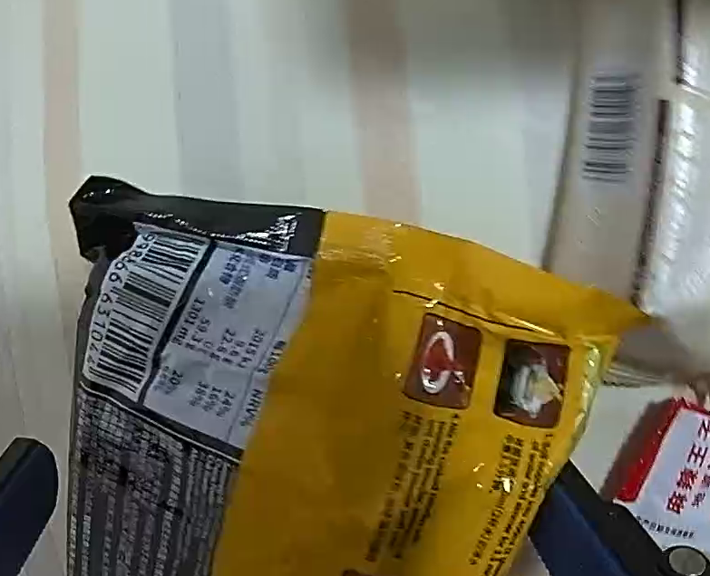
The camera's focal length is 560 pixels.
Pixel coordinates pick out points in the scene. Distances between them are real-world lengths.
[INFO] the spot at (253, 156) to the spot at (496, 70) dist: 75 mm
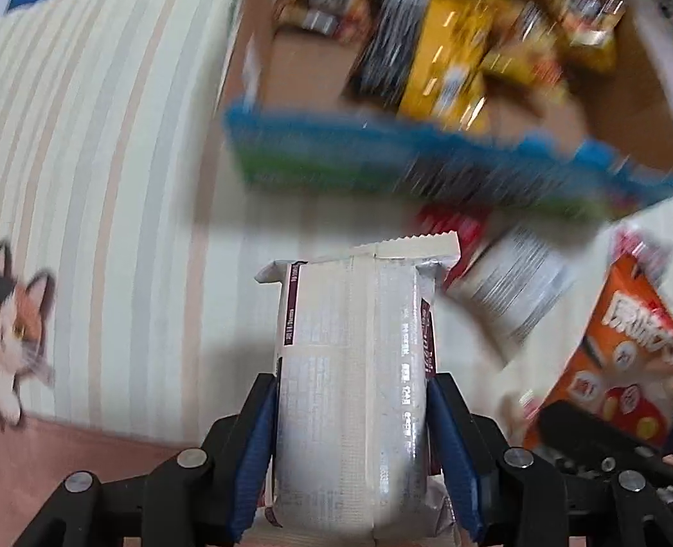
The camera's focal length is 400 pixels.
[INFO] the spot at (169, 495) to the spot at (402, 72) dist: 301 mm
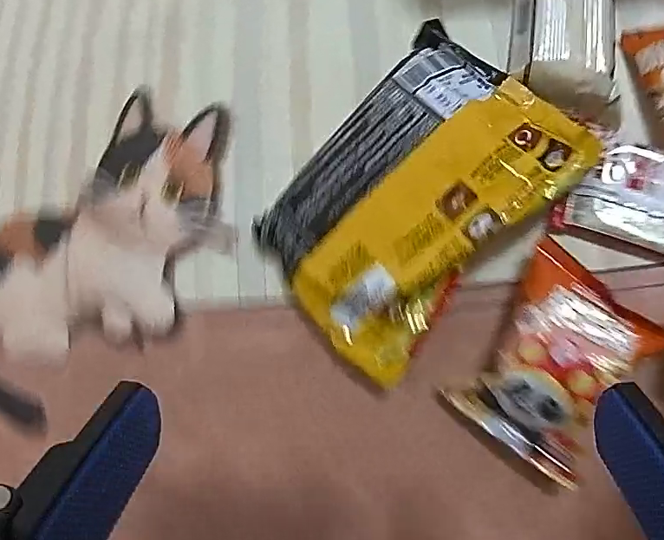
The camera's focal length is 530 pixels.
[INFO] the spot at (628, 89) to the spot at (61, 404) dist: 398 mm
